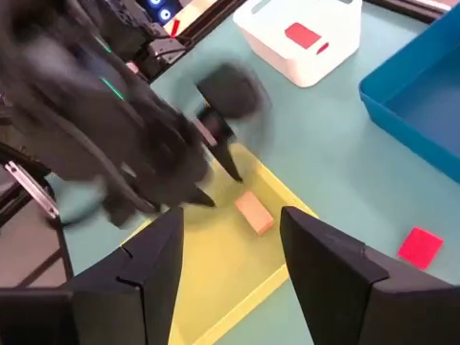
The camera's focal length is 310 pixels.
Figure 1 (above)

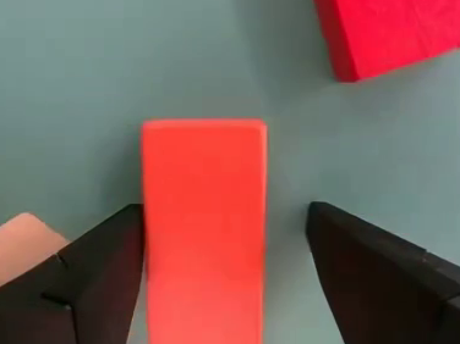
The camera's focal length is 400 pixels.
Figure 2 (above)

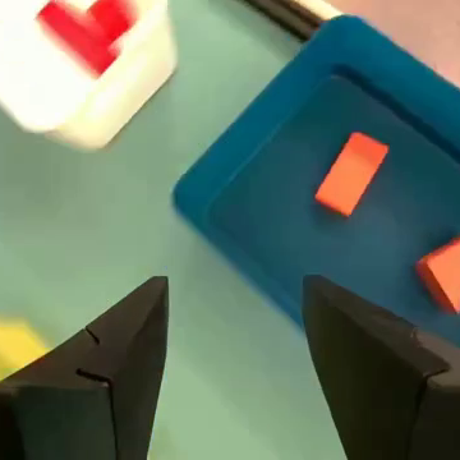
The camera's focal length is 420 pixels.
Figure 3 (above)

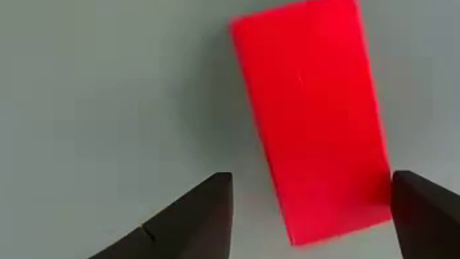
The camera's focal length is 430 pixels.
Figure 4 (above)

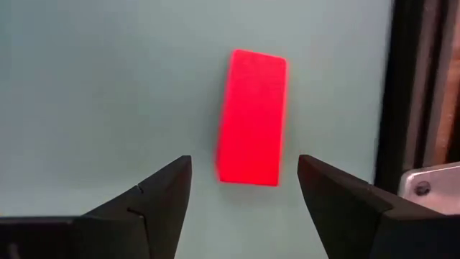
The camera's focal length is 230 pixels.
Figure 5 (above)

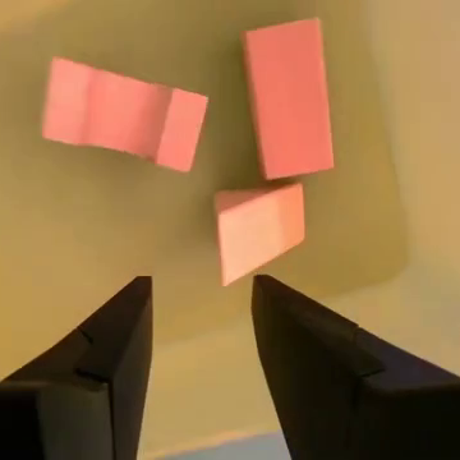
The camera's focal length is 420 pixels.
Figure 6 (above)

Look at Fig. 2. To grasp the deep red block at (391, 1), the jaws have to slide right.
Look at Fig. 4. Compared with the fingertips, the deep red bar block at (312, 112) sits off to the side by 0.4 cm left.
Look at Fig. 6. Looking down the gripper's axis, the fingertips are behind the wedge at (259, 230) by 6.8 cm.
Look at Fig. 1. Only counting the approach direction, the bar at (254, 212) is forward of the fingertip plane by 30.5 cm.
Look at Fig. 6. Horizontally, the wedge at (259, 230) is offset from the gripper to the right.
